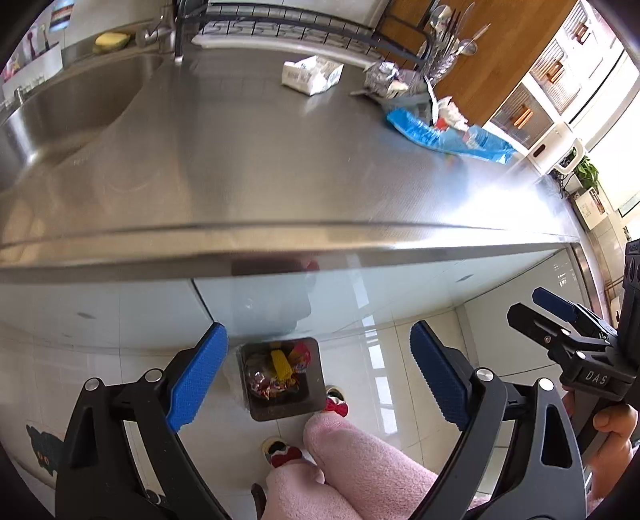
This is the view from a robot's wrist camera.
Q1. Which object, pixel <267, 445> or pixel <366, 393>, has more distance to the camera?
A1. Pixel <366, 393>.

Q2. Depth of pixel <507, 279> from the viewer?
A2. Around 841 mm.

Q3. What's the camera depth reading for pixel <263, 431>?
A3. Around 705 mm.

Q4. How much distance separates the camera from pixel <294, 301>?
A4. Around 360 mm.

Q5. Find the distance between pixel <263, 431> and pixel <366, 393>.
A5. Around 434 mm.

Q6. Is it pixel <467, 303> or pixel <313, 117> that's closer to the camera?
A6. Pixel <313, 117>.

